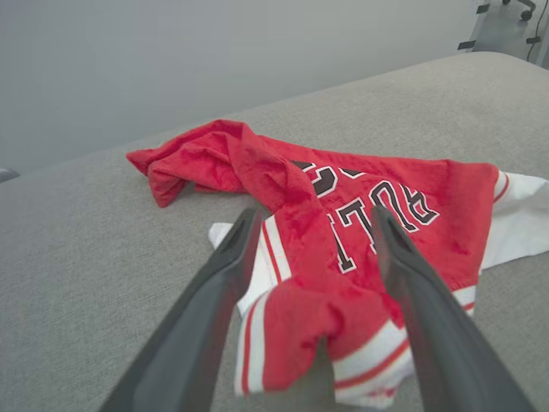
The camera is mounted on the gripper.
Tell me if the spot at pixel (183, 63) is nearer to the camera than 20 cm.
No
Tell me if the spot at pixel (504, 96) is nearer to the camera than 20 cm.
No
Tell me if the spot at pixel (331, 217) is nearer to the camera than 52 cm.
Yes
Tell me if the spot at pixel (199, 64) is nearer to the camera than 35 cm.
No
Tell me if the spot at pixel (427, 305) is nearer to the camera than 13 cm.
Yes
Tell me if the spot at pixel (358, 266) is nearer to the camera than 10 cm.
No
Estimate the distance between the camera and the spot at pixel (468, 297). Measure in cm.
19.0 cm
